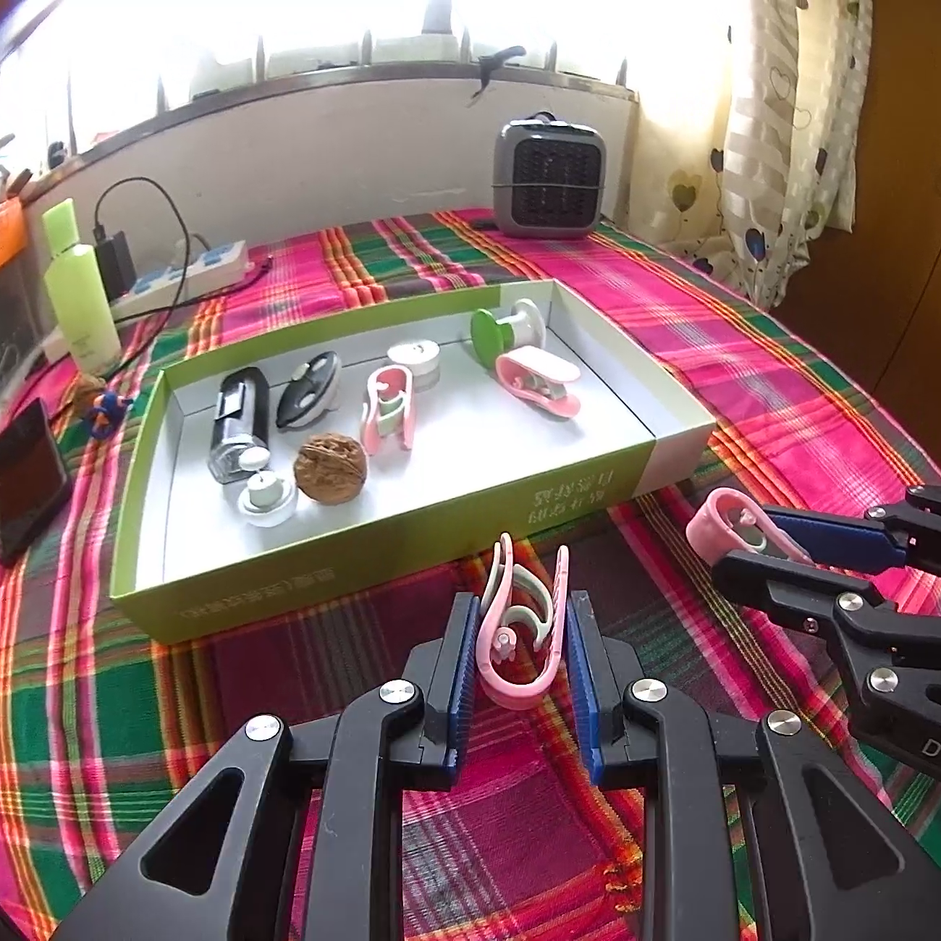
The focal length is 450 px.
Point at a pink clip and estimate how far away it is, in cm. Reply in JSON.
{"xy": [533, 373], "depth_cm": 20.8}
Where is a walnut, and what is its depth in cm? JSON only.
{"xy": [332, 462], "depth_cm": 15.8}
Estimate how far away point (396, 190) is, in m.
0.497
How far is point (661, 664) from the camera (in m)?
0.141
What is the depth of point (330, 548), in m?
0.125
